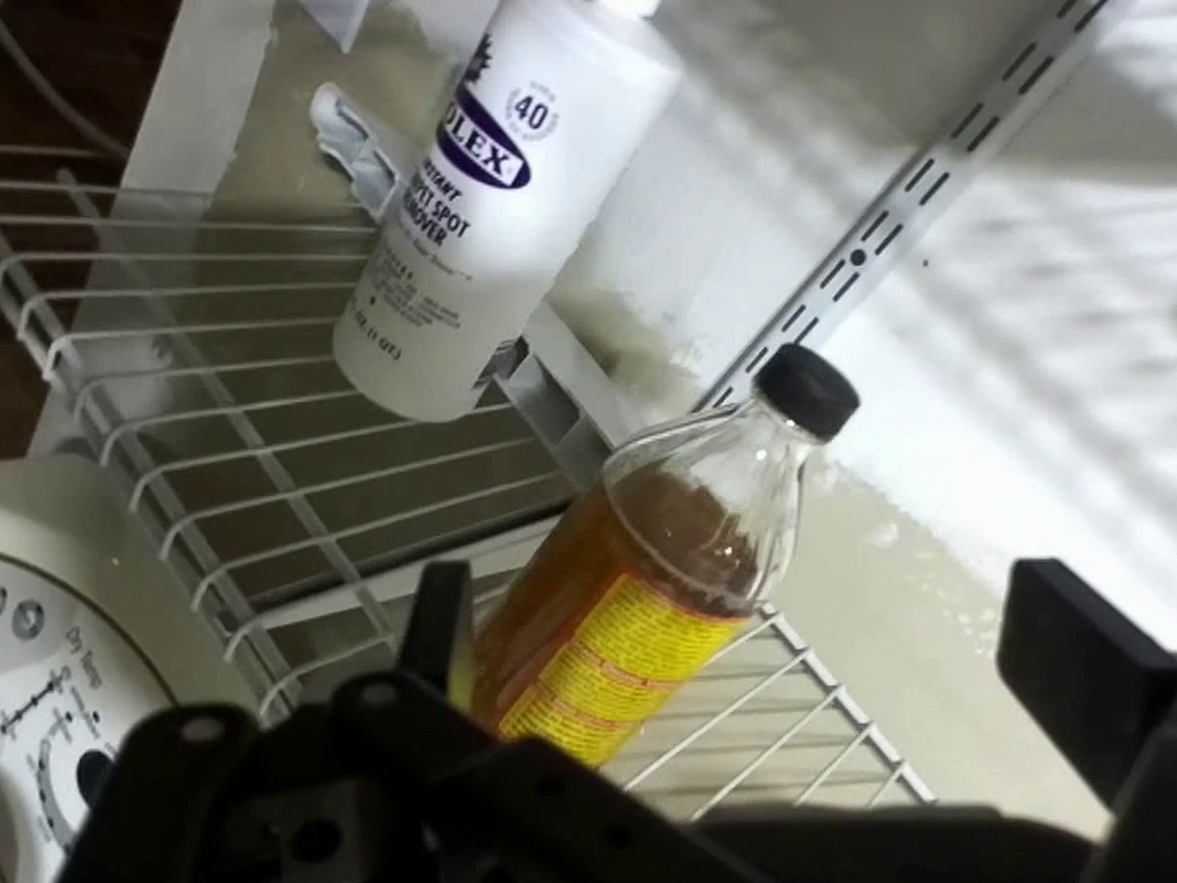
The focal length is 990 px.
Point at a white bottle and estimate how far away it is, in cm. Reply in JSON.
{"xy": [496, 221], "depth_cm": 41.3}
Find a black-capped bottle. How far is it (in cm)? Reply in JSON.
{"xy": [647, 591], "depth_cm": 30.3}
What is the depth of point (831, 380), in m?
0.289
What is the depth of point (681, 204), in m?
0.568
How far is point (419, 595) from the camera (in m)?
0.143
